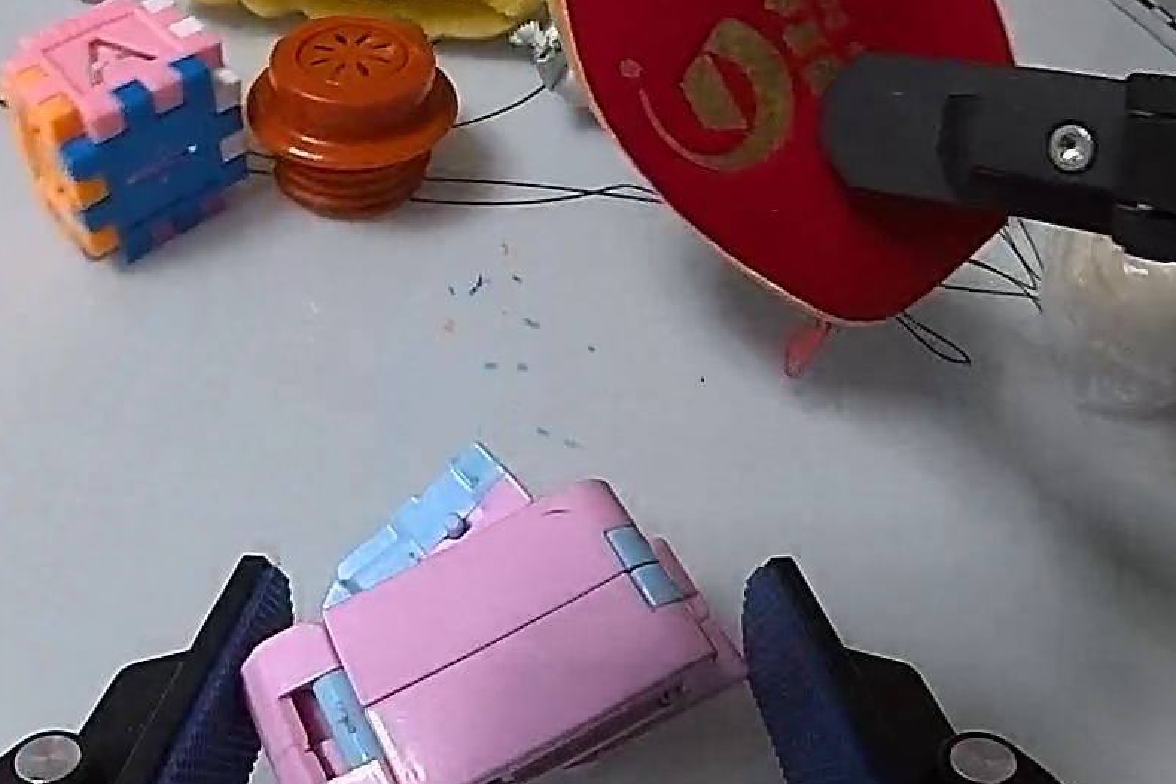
Which side of the foam cube at pixel (107, 139), left or right from the camera's view, is farther from the pink toy for a hand to reach in?
left
With only rightward moves allowed in the camera's view, which of the pink toy or the foam cube at pixel (107, 139) should be moved to close the gap between them?
the foam cube
A laser rangefinder at the camera fires one pulse that strikes both the pink toy and the brown cap at pixel (353, 116). Does the reflection off the pink toy come back earlier?
yes
A rangefinder aimed at the pink toy accidentally measured the foam cube at pixel (107, 139) instead. Is the resulting reading for the pink toy too low or too high?
too high
Picture a shutter sliding down over the image from the top. Which gets covered first: the pink toy or the brown cap at pixel (353, 116)?
the brown cap
